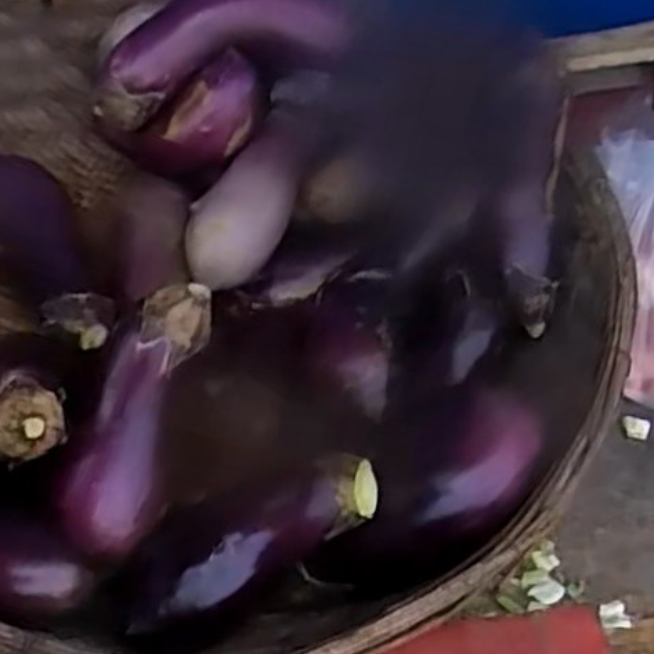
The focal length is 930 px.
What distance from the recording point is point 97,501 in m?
0.464

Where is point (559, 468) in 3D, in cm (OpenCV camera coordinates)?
(11.7, 7.1, 46.6)

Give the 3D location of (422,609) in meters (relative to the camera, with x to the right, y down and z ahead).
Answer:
(0.043, 0.126, 0.411)

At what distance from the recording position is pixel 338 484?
438 mm

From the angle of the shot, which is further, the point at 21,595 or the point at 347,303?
the point at 347,303

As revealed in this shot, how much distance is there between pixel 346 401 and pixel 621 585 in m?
0.201

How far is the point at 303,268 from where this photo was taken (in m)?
0.622

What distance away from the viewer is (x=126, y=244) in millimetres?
618

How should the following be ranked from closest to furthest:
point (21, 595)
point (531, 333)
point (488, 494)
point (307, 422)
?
point (21, 595) → point (488, 494) → point (307, 422) → point (531, 333)

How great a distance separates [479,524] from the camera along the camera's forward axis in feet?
1.527

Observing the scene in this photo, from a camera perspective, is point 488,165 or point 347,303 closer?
point 347,303

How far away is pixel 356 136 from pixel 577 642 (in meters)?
0.342

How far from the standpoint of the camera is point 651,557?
0.571m

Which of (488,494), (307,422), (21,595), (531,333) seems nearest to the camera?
(21,595)

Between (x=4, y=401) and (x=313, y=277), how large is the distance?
0.235m

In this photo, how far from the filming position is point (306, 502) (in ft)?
1.449

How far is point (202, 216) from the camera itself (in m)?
0.571

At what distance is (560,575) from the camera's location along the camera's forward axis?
55.3 centimetres

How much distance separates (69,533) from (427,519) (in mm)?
177

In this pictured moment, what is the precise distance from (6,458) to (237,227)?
197mm

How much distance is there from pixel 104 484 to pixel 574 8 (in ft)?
2.706

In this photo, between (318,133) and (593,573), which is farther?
(318,133)

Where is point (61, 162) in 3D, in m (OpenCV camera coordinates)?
(-0.205, -0.127, 0.722)
